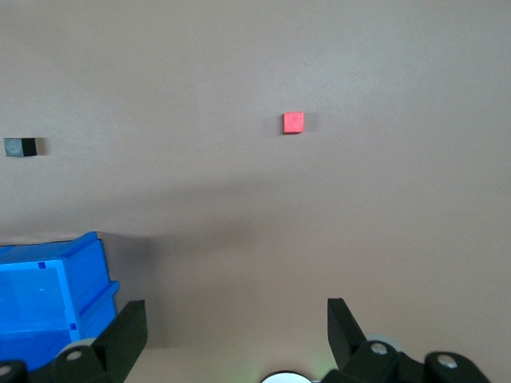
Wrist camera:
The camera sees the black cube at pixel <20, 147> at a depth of 597 millimetres.
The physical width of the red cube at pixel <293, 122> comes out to 40 millimetres.
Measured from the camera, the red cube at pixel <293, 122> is 552 millimetres away.
